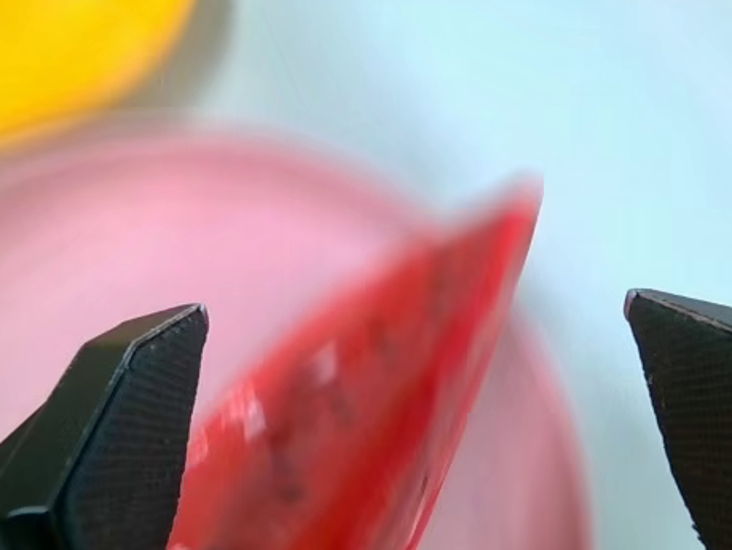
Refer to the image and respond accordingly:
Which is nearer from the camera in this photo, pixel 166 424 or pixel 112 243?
pixel 166 424

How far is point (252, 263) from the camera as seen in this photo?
183 mm

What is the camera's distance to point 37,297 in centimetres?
16.0

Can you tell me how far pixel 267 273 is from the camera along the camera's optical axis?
18.3 centimetres

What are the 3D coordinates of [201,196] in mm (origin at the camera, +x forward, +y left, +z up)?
(186, 49, 23)

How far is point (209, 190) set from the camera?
0.188m

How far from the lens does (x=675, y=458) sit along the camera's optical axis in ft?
0.290

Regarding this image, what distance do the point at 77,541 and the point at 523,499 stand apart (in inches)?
5.30

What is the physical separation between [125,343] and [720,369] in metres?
0.073

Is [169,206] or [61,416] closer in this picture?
[61,416]

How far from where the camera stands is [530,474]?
0.171 metres

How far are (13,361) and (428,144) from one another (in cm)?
15.4

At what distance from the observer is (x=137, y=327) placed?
3.37 inches

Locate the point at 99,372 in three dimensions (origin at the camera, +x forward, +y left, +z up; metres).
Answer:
(0.071, 0.031, -0.011)

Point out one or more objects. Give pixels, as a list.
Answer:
- wedge (335, 447)

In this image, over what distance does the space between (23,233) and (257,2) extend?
0.421 feet

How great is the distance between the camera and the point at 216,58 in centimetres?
21.9
